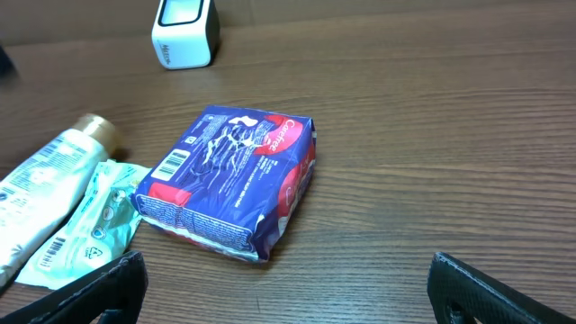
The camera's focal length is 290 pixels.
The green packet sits 21.0 centimetres from the gripper's fingertips.
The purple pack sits 13.1 centimetres from the gripper's fingertips.
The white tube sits 30.2 centimetres from the gripper's fingertips.
